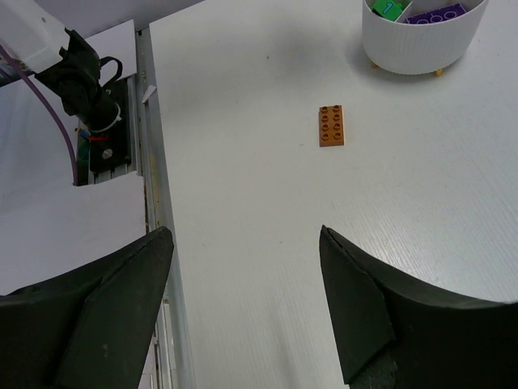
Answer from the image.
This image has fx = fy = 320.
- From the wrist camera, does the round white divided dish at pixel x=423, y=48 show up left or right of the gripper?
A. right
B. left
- A.
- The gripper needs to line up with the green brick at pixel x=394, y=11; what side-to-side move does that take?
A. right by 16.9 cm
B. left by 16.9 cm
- A.
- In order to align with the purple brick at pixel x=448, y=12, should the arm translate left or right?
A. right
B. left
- A.
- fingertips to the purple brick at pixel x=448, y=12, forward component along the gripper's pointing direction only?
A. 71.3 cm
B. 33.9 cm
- B.
